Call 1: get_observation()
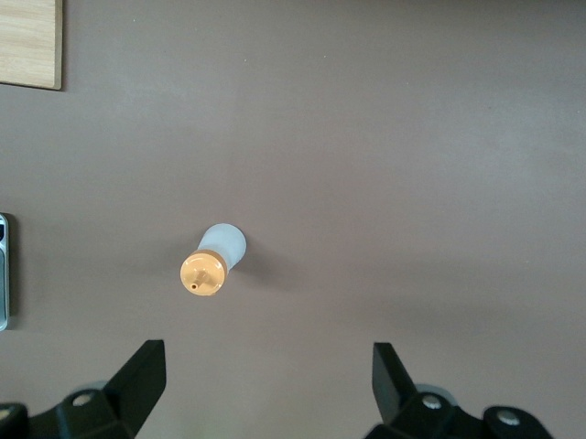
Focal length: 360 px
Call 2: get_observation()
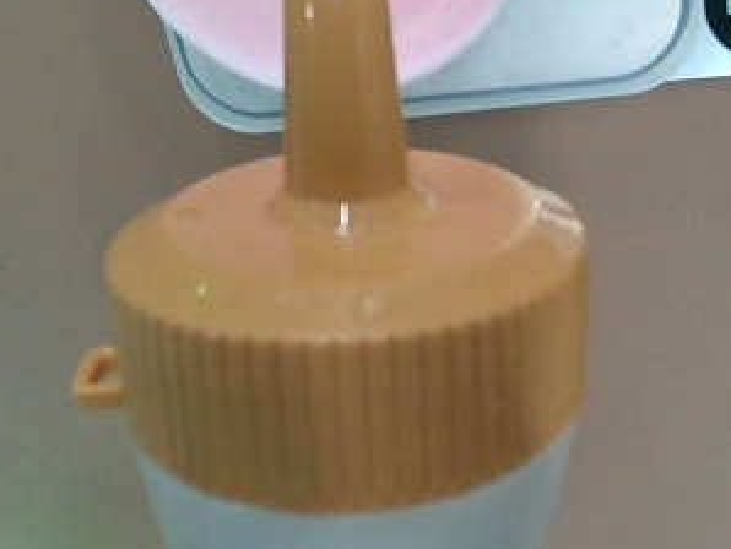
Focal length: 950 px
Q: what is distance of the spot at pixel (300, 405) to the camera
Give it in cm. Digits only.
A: 8.5
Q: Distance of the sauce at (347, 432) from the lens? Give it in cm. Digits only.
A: 8.6
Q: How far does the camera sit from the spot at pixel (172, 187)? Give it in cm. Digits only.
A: 34.1
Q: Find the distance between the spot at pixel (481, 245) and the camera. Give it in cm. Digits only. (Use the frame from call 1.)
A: 56.9
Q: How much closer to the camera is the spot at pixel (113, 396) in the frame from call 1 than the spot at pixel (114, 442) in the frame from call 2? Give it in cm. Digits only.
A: 30.1
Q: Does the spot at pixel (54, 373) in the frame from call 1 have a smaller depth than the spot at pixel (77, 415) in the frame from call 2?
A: no
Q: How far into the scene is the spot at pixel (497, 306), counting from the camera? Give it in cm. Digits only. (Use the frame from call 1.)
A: 58.6
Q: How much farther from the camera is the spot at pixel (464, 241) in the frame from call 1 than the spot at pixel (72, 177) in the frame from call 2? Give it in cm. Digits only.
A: 22.1
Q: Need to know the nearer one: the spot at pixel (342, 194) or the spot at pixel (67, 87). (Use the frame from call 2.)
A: spot at pixel (342, 194)
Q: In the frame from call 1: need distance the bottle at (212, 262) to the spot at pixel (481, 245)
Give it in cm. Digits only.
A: 42.5
